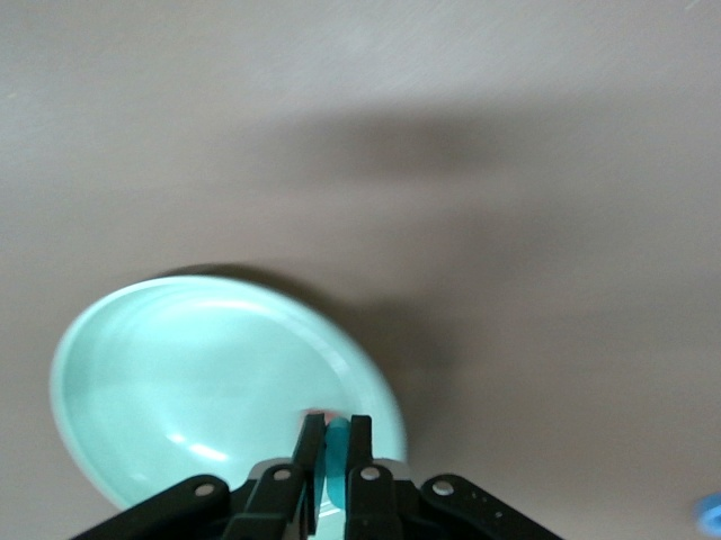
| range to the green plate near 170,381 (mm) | 254 |
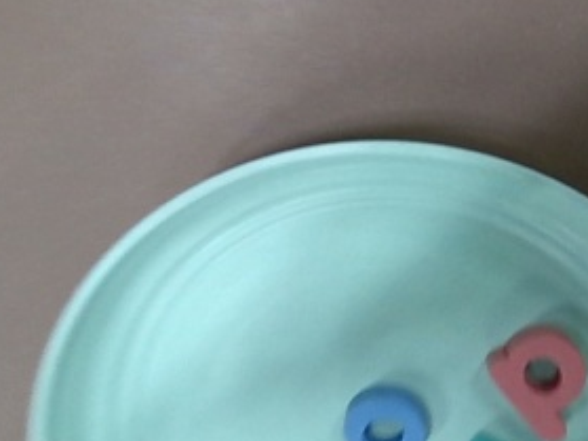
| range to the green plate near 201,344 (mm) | 243 |
